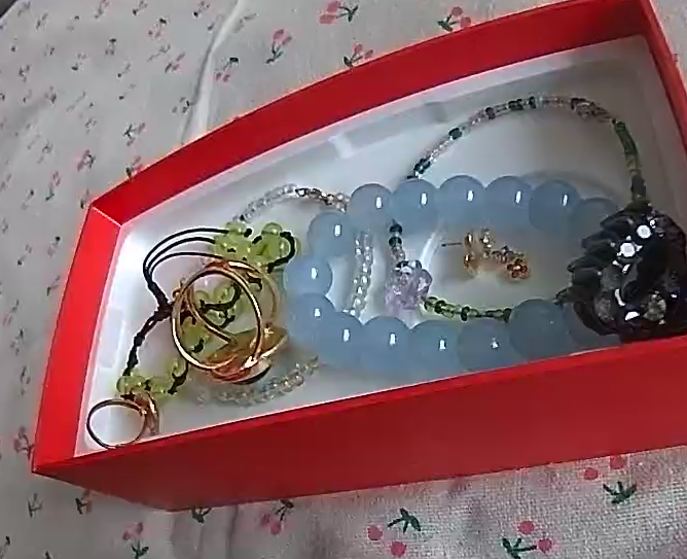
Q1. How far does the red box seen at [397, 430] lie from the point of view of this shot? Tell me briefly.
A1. Roughly 12.0 cm.

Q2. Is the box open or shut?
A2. Open.

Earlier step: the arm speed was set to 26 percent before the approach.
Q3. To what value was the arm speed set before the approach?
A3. The arm speed was set to 26 percent.

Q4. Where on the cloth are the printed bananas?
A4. The printed fruits are cherries, not bananas.

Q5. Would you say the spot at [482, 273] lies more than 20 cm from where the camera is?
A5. No.

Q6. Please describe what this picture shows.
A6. A red box with a white interior holds beaded bracelets, gold-coloured rings and other jewellery on a printed cloth.

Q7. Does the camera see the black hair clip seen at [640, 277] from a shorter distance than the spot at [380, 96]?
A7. Yes.

